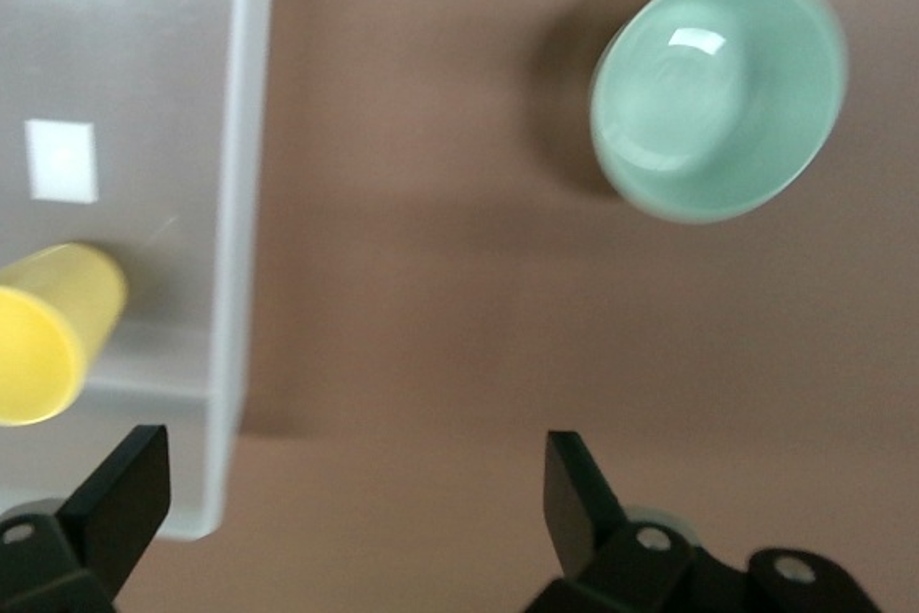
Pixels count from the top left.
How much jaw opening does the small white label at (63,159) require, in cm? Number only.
3.9
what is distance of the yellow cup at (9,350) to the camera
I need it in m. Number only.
0.332
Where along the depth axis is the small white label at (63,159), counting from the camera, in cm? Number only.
35.9
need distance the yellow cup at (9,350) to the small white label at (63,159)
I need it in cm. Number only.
10.7
